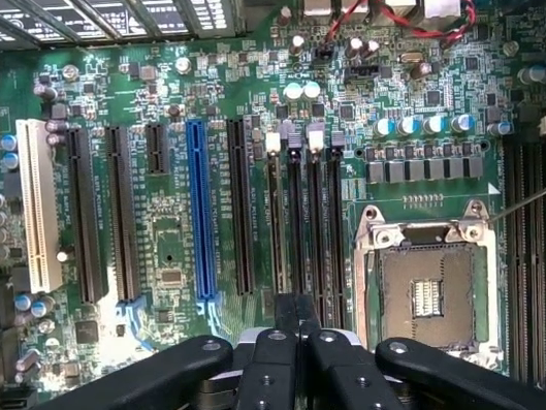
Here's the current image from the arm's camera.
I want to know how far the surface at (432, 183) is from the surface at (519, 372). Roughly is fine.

4 inches

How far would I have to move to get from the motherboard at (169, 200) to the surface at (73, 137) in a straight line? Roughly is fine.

2 inches

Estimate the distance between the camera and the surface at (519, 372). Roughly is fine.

9 inches

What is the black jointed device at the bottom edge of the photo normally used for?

It is a gripper, used for grasping and holding objects.

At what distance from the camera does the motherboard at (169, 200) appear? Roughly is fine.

8 inches

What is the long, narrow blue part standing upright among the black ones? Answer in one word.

Slot

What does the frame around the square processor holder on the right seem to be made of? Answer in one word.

Metal

